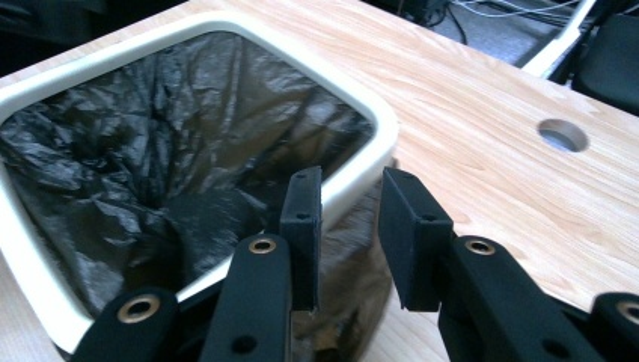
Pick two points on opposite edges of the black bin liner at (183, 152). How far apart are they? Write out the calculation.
Real size ≈ 14.7 cm
Opposite edges: (39, 233), (312, 81)
Size in pixels = √((312 − 39)² + (233 − 81)²) = 312 px
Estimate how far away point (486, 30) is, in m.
1.61
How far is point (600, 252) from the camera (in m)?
0.27
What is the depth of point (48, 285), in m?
0.12
